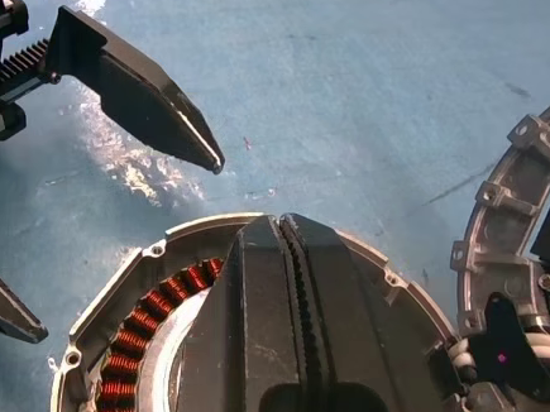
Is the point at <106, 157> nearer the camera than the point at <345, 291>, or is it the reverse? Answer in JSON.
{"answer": "point at <345, 291>"}
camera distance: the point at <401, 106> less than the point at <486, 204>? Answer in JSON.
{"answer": false}
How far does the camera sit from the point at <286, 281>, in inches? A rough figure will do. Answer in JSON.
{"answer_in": 3}
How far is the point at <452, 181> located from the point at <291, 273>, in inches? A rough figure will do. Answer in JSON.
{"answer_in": 6}
